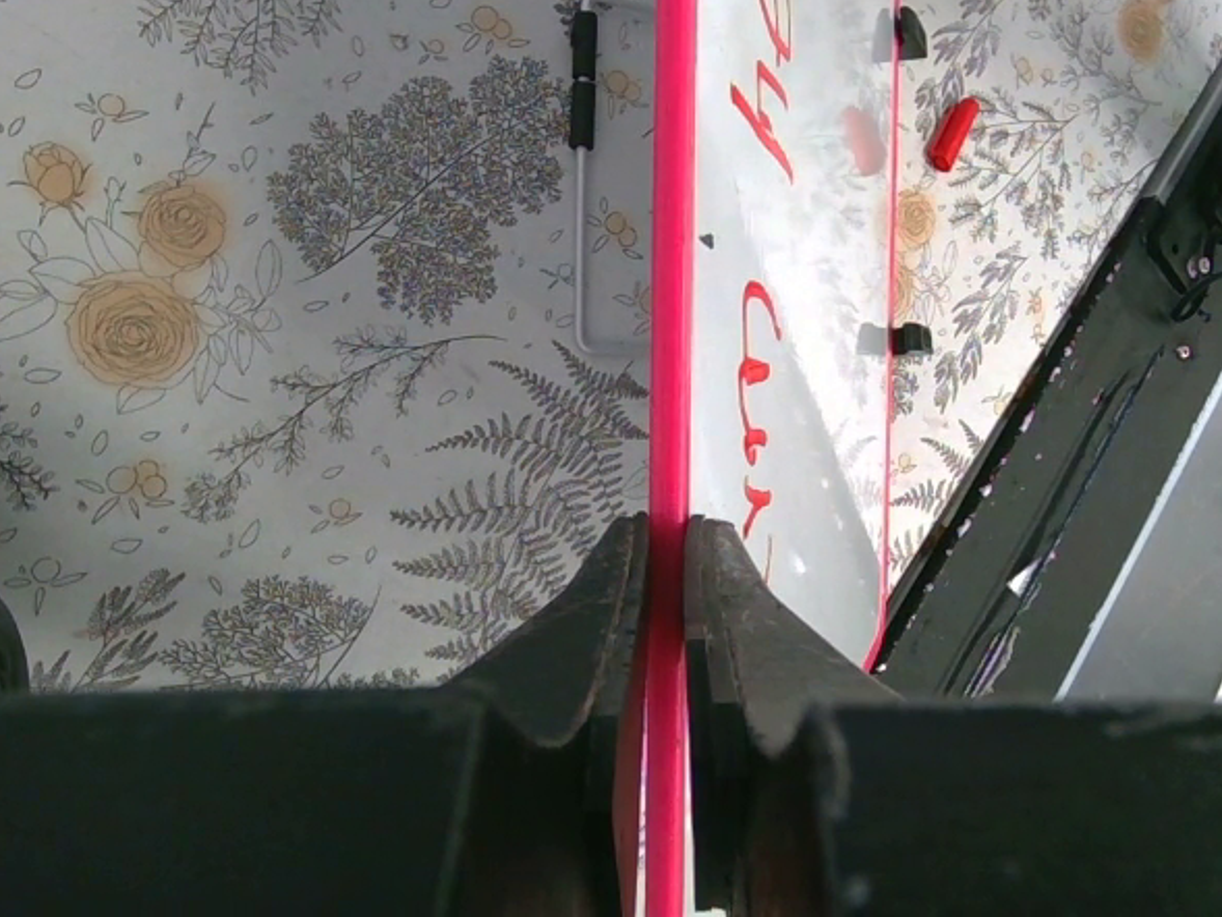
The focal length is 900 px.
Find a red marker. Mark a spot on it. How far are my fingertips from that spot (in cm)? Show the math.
Where the fingertips would meet: at (678, 541), depth ≈ 14.9 cm
Red marker: at (953, 133), depth ≈ 46.4 cm
Forward = object depth - fingertip depth = 46.4 - 14.9 = 31.5 cm
Right of the fingertips ≈ 13.9 cm
Down from the fingertips ≈ -17.3 cm
Total distance = √(forward² + right² + down²) = √(31.5² + 13.9² + (-17.3)²) = 38.5 cm
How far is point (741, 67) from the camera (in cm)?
17.6
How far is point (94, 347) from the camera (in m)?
0.300
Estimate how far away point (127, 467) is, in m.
0.306
